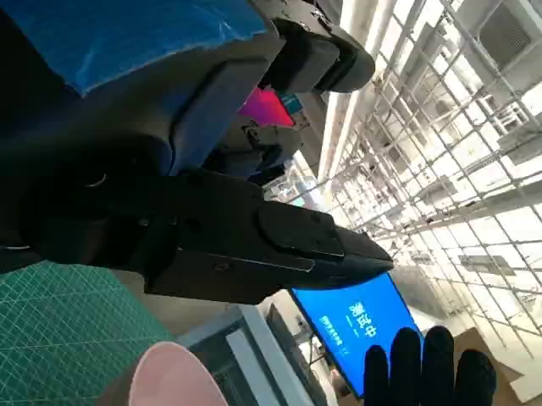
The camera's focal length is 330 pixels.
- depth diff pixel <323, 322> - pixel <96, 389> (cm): 80.3
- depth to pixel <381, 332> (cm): 114.4
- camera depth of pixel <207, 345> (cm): 101.0
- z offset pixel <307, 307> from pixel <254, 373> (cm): 22.7
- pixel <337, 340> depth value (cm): 113.6
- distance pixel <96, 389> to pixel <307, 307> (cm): 87.5
